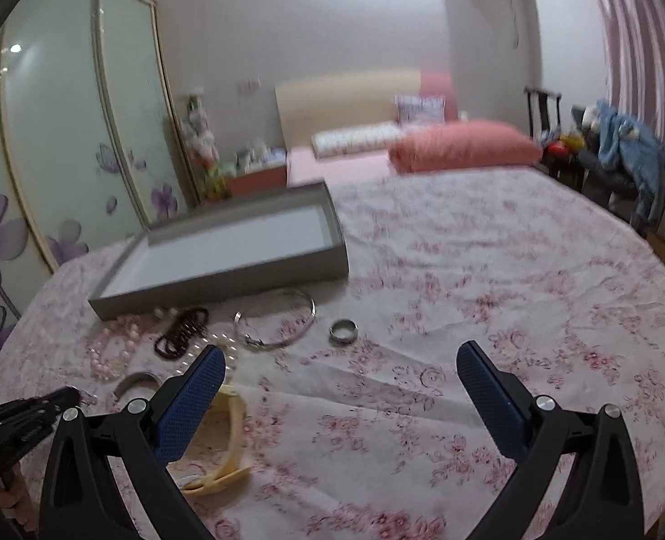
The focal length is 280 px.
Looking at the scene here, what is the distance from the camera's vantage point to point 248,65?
65.94 inches

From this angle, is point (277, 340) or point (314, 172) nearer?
point (277, 340)

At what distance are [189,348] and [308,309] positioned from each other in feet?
0.37

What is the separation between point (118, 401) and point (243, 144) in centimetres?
224.4

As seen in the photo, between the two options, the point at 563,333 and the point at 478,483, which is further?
the point at 563,333

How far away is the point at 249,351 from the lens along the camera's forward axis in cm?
20.8

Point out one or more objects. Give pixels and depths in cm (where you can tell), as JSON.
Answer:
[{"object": "silver ring", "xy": [343, 332]}, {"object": "wardrobe", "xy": [70, 153]}, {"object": "floral bedspread", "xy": [501, 311], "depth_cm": 19.5}, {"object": "watch", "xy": [227, 424], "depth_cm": 15.6}]

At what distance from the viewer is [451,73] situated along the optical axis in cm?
181.9

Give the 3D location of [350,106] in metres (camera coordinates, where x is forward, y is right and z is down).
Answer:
(1.898, 0.130, -1.267)

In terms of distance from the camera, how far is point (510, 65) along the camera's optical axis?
1737 mm

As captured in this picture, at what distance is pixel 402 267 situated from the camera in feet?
0.86

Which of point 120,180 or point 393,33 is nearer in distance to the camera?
point 120,180

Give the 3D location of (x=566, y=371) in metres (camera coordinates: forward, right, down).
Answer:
(0.134, 0.162, 0.072)

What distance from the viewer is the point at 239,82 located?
5.705ft

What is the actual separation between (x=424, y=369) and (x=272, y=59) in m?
2.32

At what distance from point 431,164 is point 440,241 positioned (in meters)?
0.92

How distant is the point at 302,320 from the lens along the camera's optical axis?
22.7cm

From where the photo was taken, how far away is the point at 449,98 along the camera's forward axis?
6.156 feet
